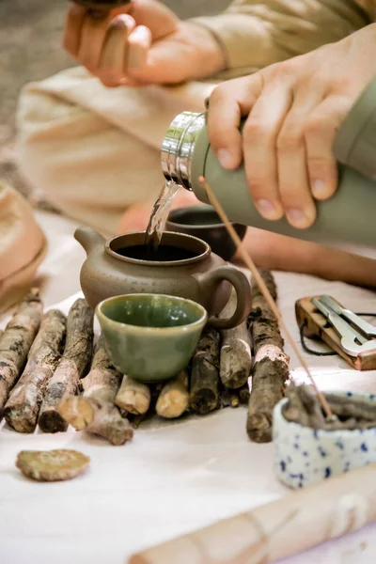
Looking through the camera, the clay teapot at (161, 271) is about 31.7 inches away.
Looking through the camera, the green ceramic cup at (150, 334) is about 29.0 inches away.
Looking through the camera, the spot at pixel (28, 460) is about 27.5 inches away.
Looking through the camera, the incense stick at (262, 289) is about 27.6 inches away.
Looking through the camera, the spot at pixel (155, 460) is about 28.5 inches away.
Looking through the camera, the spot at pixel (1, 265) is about 38.4 inches away.
